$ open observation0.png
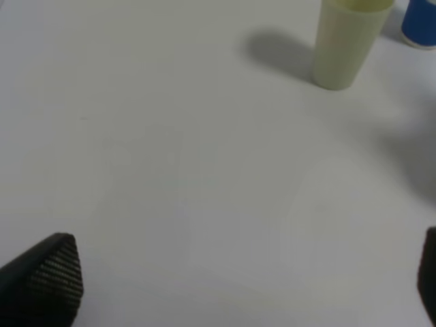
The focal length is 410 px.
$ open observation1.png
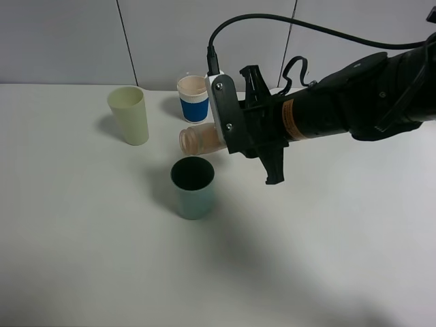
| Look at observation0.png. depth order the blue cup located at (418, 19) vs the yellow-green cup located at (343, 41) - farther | the blue cup |
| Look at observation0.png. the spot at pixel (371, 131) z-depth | 16.0 in |
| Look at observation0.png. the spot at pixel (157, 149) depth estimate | 15.8 in |
